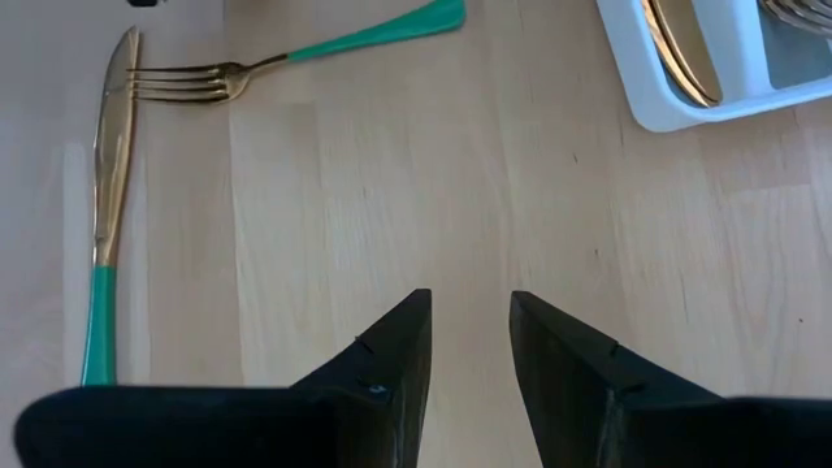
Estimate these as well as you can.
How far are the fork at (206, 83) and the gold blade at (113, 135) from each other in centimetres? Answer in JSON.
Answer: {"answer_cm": 6}
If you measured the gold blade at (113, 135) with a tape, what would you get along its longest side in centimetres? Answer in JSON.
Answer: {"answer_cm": 13}
